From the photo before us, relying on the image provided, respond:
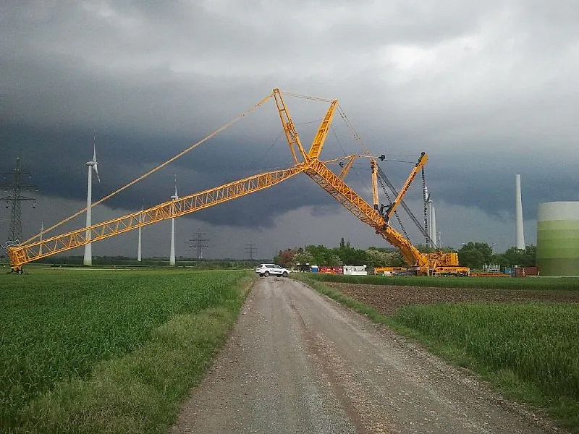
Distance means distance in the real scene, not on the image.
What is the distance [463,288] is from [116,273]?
46.8m

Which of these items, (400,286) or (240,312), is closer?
(240,312)

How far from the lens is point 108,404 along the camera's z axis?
24.0 feet

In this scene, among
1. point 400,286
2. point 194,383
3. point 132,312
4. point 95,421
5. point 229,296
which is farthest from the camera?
point 400,286

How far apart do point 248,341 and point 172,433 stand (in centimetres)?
889

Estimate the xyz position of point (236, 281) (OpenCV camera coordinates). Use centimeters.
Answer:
(-469, 564, 4412)

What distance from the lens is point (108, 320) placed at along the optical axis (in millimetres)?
14969

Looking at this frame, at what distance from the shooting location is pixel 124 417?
6.97m

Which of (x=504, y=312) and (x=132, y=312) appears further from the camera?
(x=504, y=312)

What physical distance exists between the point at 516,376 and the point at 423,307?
45.7 feet

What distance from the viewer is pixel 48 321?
15234mm

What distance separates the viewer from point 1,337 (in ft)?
38.7

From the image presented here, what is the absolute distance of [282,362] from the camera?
1265 cm

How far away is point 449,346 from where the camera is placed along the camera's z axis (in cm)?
1469

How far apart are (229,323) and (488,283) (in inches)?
1750

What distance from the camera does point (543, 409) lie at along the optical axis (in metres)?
8.71

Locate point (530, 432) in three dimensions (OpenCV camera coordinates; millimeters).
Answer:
(3667, 3283, 7609)

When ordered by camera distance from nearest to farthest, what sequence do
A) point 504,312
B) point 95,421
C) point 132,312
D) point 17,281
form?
point 95,421
point 132,312
point 504,312
point 17,281

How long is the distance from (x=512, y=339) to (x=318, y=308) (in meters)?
15.0

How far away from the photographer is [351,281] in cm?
6738

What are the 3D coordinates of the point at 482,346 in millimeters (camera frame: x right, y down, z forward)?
(5070, 3415, 13164)

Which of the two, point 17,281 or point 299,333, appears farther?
point 17,281

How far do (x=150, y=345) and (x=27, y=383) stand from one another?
4.02 metres
